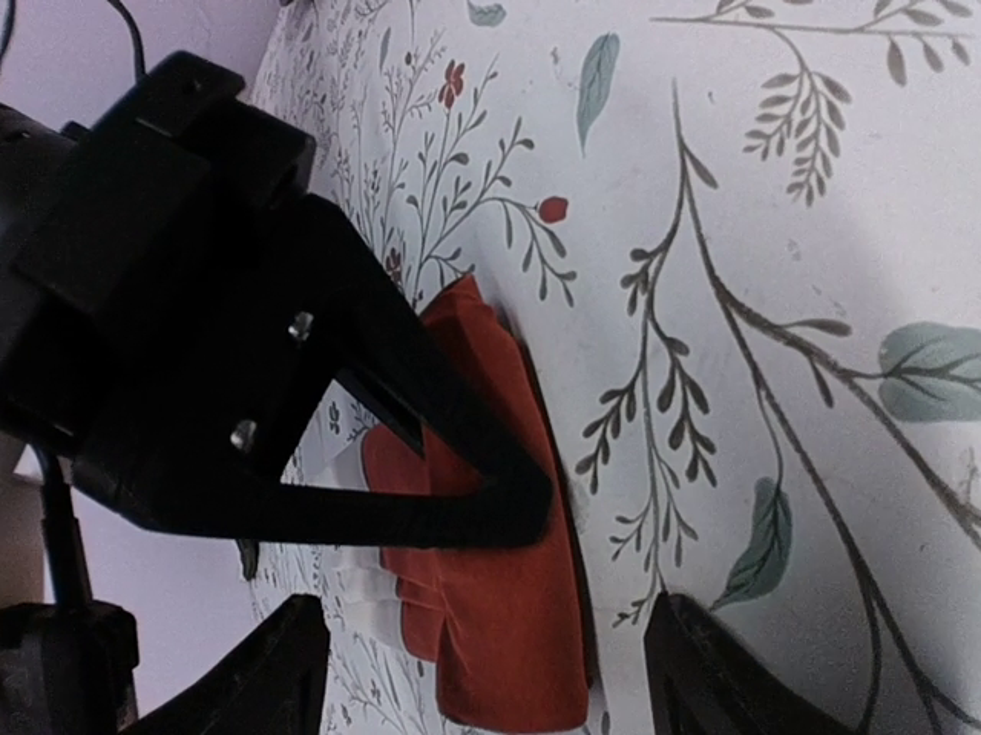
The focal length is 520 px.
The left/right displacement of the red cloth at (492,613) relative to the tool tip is 0.001 m to the right.
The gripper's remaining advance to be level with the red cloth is 0.009 m.
